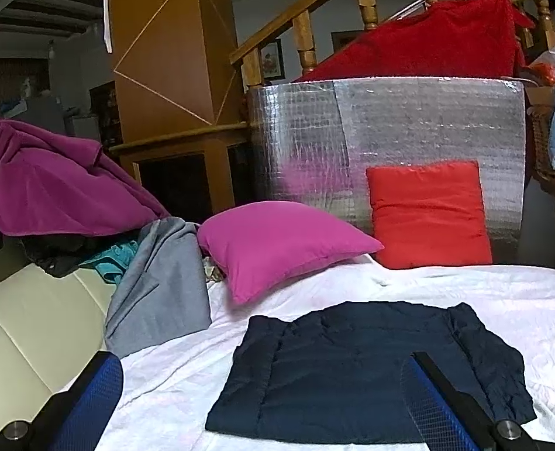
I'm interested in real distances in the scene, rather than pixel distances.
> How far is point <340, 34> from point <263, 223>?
3.913 m
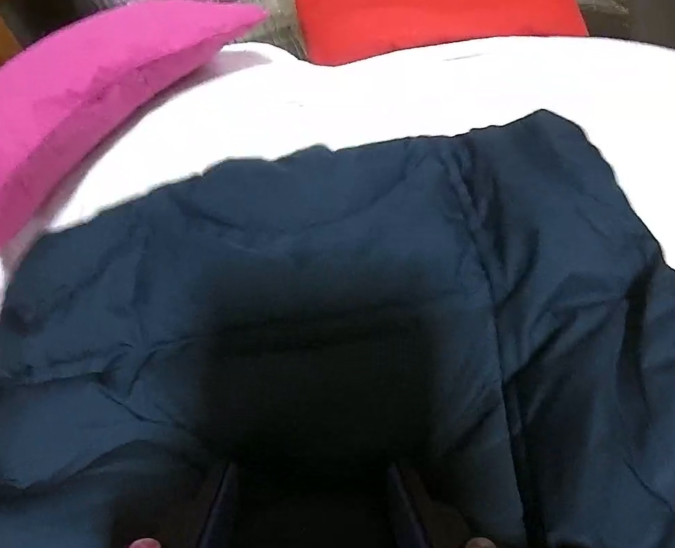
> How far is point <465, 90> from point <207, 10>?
0.231 m
